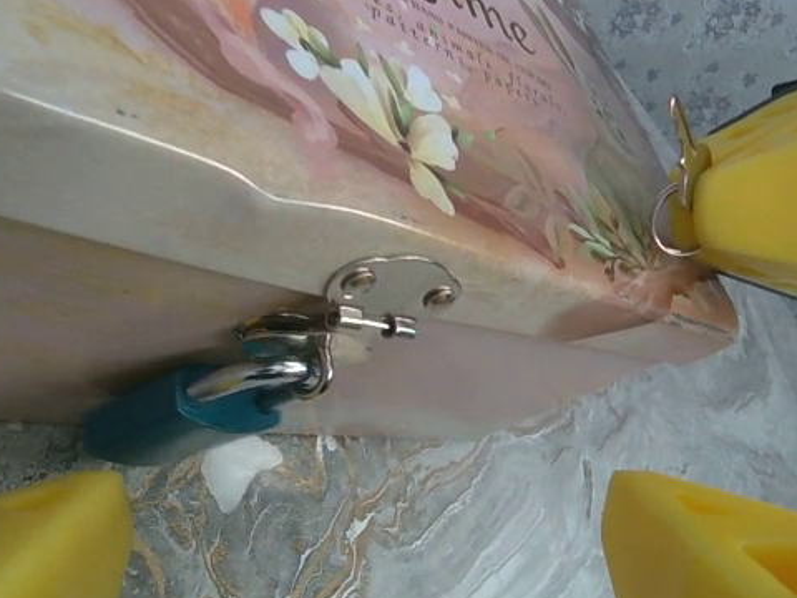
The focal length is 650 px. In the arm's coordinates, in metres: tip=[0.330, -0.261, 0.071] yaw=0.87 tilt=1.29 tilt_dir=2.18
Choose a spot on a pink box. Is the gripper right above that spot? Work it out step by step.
Pink box: pixel (233, 63)
Going straight down, the gripper lands at: (164, 589)
Offset right in the picture ≈ -0.045 m, ignoring height (the point only appears right of the landing spot because of the viewpoint)
Offset up in the picture ≈ 0.034 m
Picture right, in the arm's axes = (cos(yaw), sin(yaw)) = (cos(0.87), sin(0.87)) = (0.645, 0.764)
Picture up, in the arm's axes = (-sin(yaw), cos(yaw)) = (-0.764, 0.645)
Move = offset right × picture right + offset up × picture up = -0.045 × (0.645, 0.764) + 0.034 × (-0.764, 0.645) = (-0.055, -0.012) m
Target = tip + move = (0.330, -0.261) + (-0.055, -0.012) = (0.275, -0.273) m
Distance to move = √((-0.055)² + (-0.012)²) = 0.056 m
Lined up (within 0.02 m)? 0.056 ≥ 0.02, so no
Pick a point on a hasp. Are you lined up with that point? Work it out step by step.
Hasp: pixel (382, 299)
Going straight down, the gripper lands at: (164, 589)
Offset right in the picture ≈ -0.009 m, ignoring height (the point only appears right of the landing spot because of the viewpoint)
Offset up in the picture ≈ 0.024 m
Picture right, in the arm's axes = (cos(yaw), sin(yaw)) = (cos(0.87), sin(0.87)) = (0.645, 0.764)
Picture up, in the arm's axes = (-sin(yaw), cos(yaw)) = (-0.764, 0.645)
Move = offset right × picture right + offset up × picture up = -0.009 × (0.645, 0.764) + 0.024 × (-0.764, 0.645) = (-0.024, 0.009) m
Target = tip + move = (0.330, -0.261) + (-0.024, 0.009) = (0.306, -0.252) m
Distance to move = √((-0.024)² + 0.009²) = 0.026 m
Lined up (within 0.02 m)? 0.026 ≥ 0.02, so no
